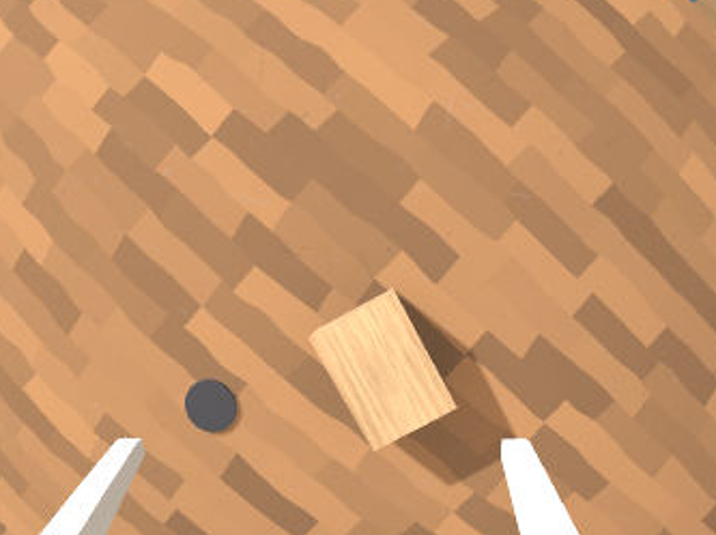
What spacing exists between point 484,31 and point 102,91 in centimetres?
18.1

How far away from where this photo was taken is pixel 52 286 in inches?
8.88

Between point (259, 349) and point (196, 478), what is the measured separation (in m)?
0.071

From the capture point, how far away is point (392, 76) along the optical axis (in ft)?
0.714

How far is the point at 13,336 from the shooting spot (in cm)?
22.7

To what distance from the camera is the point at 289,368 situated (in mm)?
221

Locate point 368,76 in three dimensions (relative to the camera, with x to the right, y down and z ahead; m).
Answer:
(0.004, -0.083, 0.218)

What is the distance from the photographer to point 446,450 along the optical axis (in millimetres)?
218

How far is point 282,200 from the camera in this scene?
0.220m

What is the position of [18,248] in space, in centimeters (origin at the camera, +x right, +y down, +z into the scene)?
(-17.1, -1.2, 22.7)

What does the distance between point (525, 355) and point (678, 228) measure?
0.096 m

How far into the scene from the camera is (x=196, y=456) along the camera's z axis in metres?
0.223

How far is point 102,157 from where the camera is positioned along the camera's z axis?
224 mm
